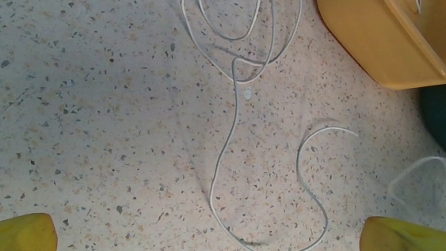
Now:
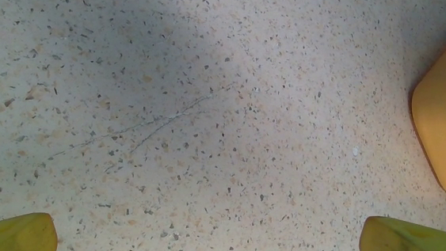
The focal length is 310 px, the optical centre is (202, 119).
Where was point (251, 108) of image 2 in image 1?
[68, 110]
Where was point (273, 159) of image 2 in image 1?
[123, 157]
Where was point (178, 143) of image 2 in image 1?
out of view
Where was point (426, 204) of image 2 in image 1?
[362, 111]
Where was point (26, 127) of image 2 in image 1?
out of view
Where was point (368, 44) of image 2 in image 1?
out of view
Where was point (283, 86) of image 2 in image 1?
[112, 60]
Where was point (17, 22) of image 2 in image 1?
out of view
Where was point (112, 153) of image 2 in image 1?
out of view
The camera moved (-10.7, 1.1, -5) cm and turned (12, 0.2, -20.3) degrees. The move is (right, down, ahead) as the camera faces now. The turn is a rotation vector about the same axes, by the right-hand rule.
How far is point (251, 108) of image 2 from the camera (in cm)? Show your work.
Same point in image 1: (68, 110)
Lens distortion: small
Without the rotation = (68, 110) rotated by (-12, -0.2, 20.3) degrees = (67, 127)
Shift in x = 67 - 251 = -184 px
Pixels from centre = 67 - 202 = -135 px
Depth = (focal length × move right - pixels from centre × move ahead) / shift = (310 × (-10.7) - (-135) × (-5)) / (-184) = (-3317 - 675) / (-184) = -3992 / (-184) = 21.7 cm
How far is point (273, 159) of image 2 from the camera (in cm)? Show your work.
Same point in image 1: (123, 157)
Lens distortion: small
Without the rotation = (123, 157) rotated by (-12, -0.2, 20.3) degrees = (98, 192)
Shift in x = 98 - 273 = -175 px
Pixels from centre = 98 - 202 = -104 px
Depth = (focal length × move right - pixels from centre × move ahead) / shift = (310 × (-10.7) - (-104) × (-5)) / (-175) = (-3317 - 520) / (-175) = -3837 / (-175) = 21.9 cm
